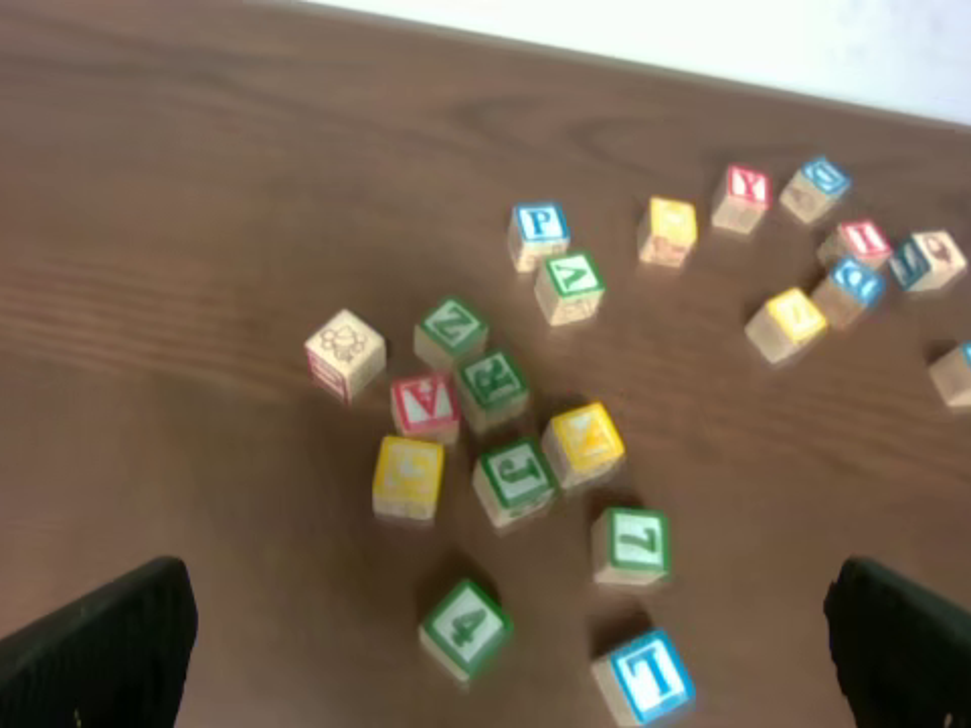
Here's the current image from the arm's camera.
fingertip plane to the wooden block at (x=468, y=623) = 135 mm.
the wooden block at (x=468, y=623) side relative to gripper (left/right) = Left.
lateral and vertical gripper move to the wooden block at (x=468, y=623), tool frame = Left 16 mm and down 154 mm.
